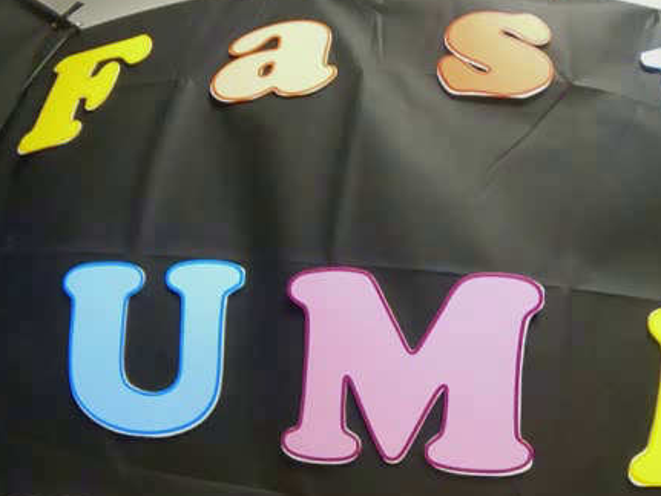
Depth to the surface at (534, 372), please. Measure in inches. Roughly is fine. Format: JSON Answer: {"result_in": 22}
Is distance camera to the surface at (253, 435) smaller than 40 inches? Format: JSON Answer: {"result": true}
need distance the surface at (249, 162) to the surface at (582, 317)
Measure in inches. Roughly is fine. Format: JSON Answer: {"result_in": 22}
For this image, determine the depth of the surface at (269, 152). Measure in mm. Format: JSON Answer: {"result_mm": 749}
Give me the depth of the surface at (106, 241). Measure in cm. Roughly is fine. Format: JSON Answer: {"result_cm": 74}
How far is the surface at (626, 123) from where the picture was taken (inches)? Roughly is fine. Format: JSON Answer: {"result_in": 27}
